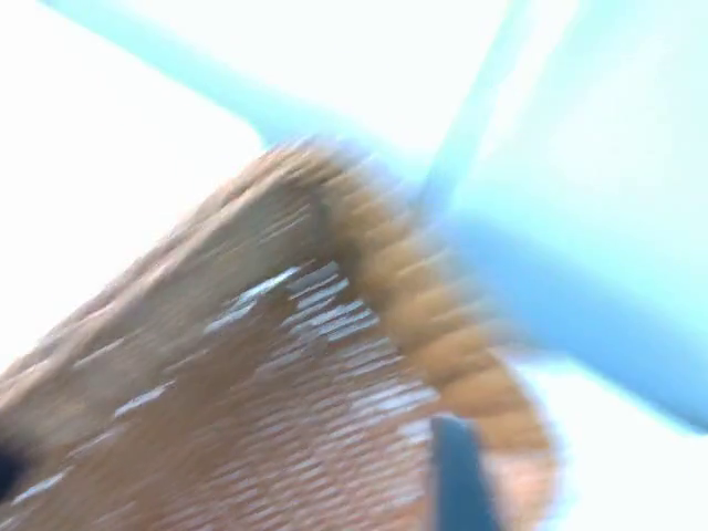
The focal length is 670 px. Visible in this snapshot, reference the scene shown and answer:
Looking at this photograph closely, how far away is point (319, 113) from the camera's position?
478 mm

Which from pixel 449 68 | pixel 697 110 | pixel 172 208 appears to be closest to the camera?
pixel 697 110

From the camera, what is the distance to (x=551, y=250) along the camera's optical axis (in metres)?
0.46

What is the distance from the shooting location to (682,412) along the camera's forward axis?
1.471ft

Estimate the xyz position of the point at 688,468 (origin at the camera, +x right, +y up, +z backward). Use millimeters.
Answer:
(213, -117, -432)

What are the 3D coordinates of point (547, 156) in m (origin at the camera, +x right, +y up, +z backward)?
(0.111, 0.074, -0.388)

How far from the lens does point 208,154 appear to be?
0.49 meters

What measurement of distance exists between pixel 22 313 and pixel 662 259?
1.284 ft

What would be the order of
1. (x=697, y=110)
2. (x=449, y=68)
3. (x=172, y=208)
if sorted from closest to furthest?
(x=697, y=110), (x=449, y=68), (x=172, y=208)

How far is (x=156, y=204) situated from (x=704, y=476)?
39.7cm

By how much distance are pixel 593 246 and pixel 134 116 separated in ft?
1.08

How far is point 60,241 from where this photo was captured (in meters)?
0.44

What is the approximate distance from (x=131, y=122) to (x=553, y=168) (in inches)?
11.49

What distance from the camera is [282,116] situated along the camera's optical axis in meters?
0.51

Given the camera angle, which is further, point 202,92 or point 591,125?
point 202,92

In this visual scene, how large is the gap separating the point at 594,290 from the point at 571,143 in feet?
0.44

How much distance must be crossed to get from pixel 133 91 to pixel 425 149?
0.728 feet

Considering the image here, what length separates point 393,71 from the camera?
0.41 meters

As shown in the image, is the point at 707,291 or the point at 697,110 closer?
the point at 697,110

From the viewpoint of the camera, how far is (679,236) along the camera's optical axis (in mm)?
389

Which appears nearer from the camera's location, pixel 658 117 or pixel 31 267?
pixel 658 117

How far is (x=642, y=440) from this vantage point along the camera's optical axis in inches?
17.13

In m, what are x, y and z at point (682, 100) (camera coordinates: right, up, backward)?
(0.155, 0.087, -0.321)
